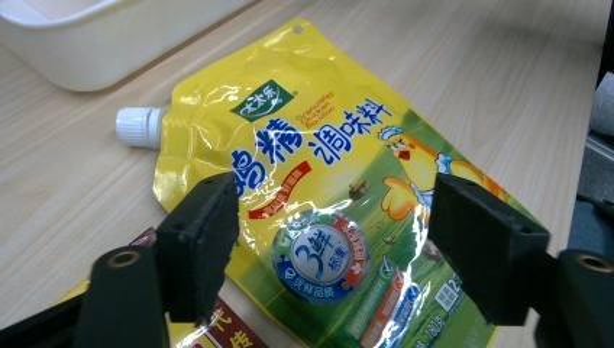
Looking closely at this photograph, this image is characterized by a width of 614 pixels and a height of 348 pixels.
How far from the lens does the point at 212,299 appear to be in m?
0.076

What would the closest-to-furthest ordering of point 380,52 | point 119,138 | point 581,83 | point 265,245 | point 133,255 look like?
1. point 133,255
2. point 265,245
3. point 119,138
4. point 380,52
5. point 581,83

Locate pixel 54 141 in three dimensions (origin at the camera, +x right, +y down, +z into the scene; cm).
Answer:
(-13.3, -1.7, 16.3)

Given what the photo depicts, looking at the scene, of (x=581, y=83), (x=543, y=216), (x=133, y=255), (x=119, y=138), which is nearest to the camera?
(x=133, y=255)

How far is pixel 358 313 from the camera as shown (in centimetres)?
12.7

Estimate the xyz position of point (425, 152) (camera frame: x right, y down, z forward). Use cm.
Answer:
(6.4, -1.1, 16.9)

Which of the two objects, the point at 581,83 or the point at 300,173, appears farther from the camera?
the point at 581,83

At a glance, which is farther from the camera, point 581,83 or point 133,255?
point 581,83

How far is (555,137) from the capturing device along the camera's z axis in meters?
0.225

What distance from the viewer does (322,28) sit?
242 millimetres

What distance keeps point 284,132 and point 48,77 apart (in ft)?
0.420

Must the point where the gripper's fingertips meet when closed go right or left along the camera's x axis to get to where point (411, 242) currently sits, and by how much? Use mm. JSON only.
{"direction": "right", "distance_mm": 38}

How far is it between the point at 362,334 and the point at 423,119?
13.3 cm

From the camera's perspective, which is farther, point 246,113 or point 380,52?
point 380,52

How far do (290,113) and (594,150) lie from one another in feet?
4.765

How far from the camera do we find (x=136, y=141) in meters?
0.159

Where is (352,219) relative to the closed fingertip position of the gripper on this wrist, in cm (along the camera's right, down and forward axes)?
(1.1, 1.4, 3.2)

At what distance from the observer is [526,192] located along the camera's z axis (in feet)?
0.644

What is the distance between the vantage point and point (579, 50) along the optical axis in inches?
11.26

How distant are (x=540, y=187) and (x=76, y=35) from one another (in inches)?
10.71

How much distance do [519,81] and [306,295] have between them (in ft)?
0.795

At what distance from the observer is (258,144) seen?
0.161 meters

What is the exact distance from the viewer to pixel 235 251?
5.49 inches

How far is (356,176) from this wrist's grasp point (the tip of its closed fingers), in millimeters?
45

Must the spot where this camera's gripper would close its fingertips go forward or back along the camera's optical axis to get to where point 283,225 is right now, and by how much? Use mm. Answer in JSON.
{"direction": "forward", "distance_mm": 30}

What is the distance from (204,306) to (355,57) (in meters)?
0.208

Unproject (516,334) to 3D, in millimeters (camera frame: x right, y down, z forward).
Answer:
(101, 77, 150)
